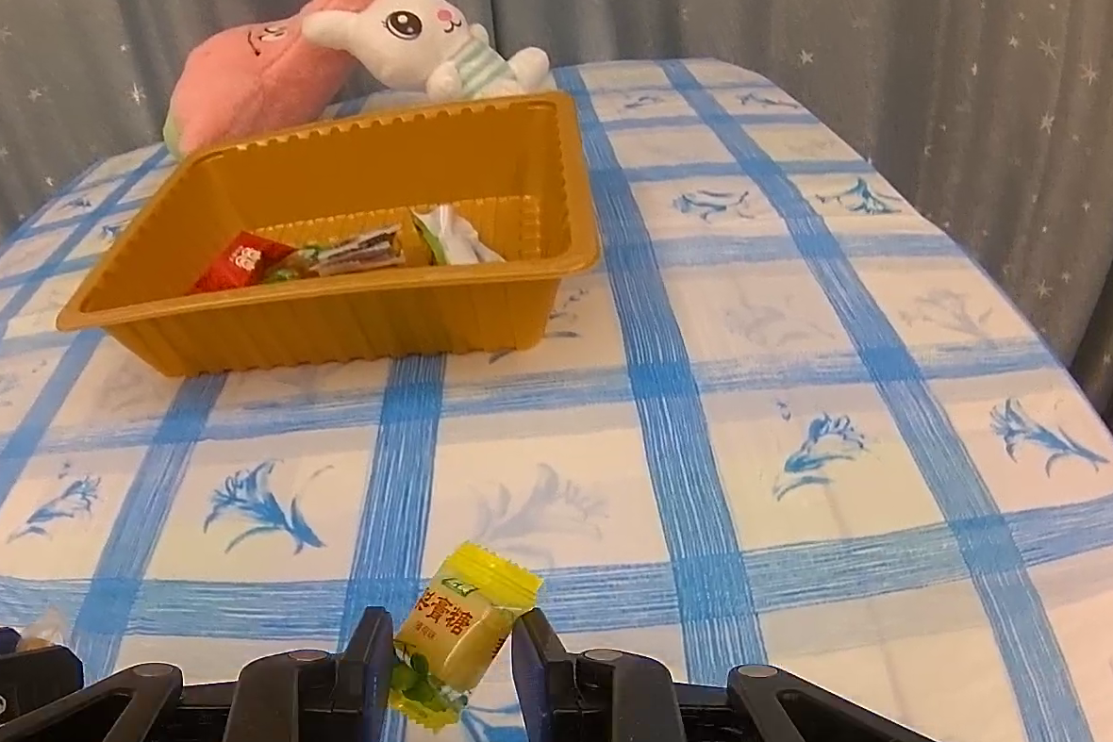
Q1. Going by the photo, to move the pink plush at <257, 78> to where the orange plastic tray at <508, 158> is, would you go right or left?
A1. Right

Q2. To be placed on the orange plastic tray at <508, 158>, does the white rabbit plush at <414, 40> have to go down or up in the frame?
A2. Down

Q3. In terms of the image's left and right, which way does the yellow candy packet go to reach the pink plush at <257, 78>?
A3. Left

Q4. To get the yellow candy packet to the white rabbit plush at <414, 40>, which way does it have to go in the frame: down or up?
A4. Up

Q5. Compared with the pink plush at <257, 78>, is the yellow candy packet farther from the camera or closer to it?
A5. Closer

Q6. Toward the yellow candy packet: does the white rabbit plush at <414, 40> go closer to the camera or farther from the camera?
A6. Closer

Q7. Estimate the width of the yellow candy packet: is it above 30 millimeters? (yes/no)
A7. No

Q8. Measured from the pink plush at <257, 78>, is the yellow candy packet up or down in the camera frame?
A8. Down

